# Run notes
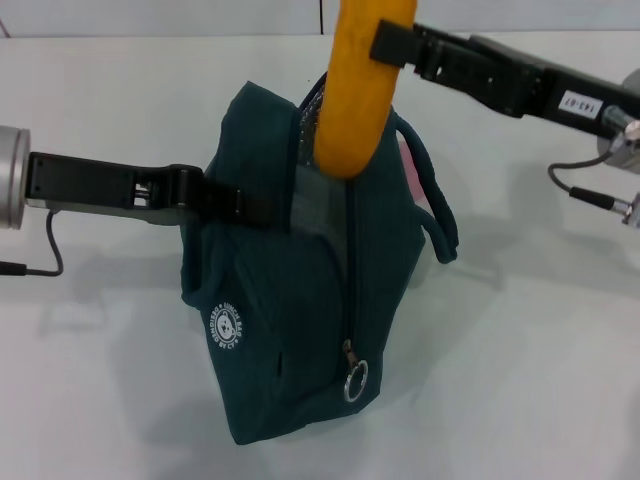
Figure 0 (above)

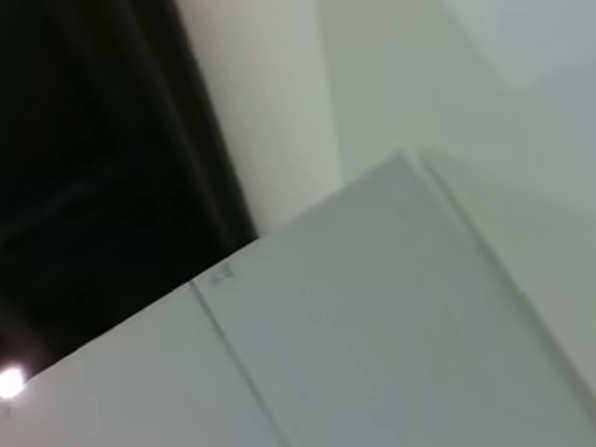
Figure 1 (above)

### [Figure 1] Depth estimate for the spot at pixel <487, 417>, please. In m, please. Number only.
1.44

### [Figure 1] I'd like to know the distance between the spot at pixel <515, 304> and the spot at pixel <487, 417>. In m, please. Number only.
0.16

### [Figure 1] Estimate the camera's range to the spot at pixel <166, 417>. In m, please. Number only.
1.54

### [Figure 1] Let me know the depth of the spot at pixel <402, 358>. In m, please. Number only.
1.49

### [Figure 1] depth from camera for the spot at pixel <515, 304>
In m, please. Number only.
1.47

